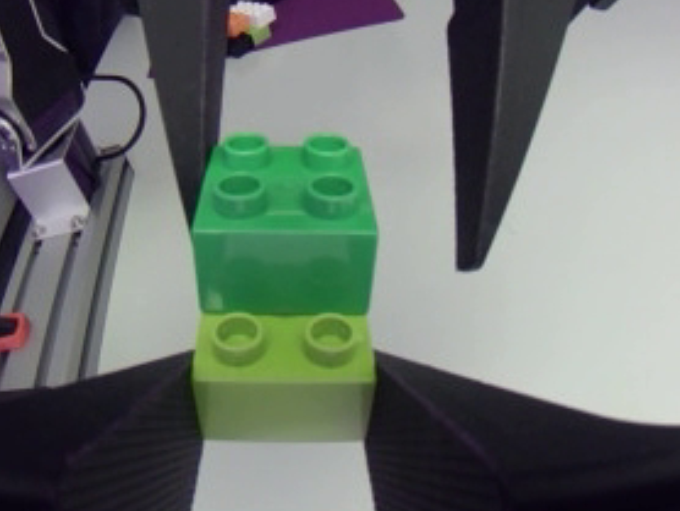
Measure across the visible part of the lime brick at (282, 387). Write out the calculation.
Actual span ≈ 2.4 cm
Edge pixels: (282, 441), (284, 316)
Apparent span = √((284 - 282)² + (441 - 316)²) = 125 px
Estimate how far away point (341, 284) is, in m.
0.105
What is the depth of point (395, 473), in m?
0.078
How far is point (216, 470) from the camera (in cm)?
30.5
